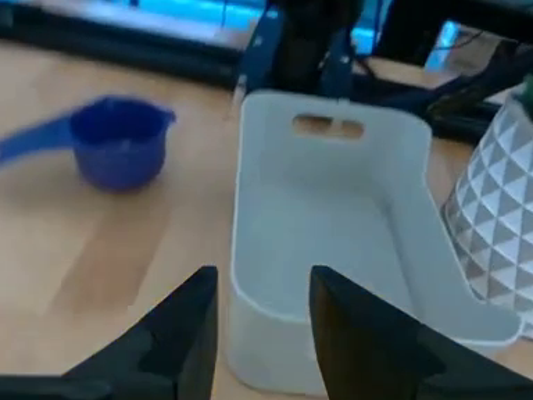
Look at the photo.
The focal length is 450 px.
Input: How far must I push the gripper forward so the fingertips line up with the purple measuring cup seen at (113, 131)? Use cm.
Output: About 27.1cm
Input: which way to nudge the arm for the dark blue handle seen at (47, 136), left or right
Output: Left
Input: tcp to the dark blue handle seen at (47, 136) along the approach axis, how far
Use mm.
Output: About 229mm
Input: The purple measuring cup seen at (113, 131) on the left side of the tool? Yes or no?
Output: Yes
